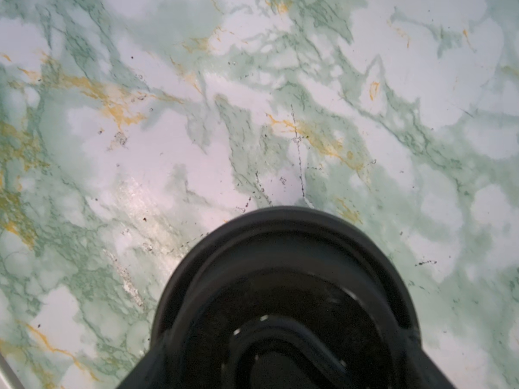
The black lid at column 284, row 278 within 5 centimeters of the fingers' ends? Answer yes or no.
Yes.

